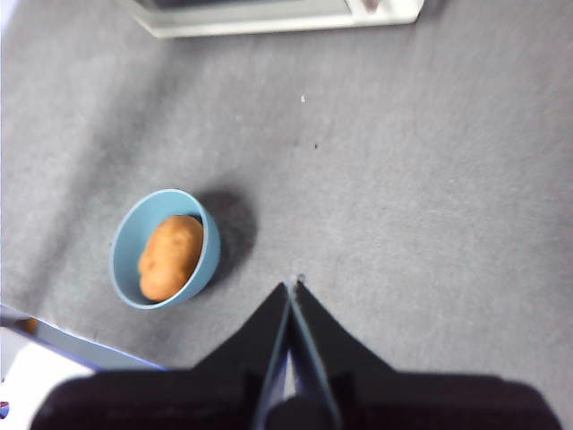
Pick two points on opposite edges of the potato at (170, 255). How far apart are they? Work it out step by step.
Physical size ≈ 8.8 cm
Endpoints: (151, 299), (188, 216)
Size in the image = √((188 − 151)² + (299 − 216)²) = 91 px
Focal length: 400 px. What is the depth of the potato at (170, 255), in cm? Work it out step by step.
Depth = focal length × physical size / size in the image = 400 × 8.8 / 91 = 38.7 cm
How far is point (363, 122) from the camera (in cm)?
40.6
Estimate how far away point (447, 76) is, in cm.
38.2
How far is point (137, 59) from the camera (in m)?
0.603
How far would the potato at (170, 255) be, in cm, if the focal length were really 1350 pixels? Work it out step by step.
Depth = focal length × physical size / size in the image = 1350 × 8.8 / 91 = 130.5 cm
